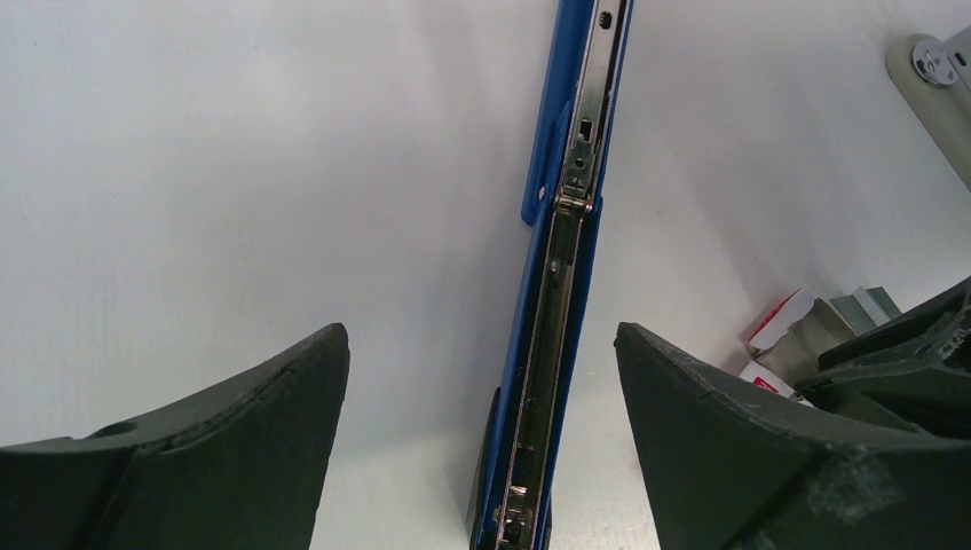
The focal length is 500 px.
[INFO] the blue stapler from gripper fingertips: 7.1 centimetres
